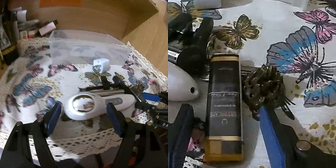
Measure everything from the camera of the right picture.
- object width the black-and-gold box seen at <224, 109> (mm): 22
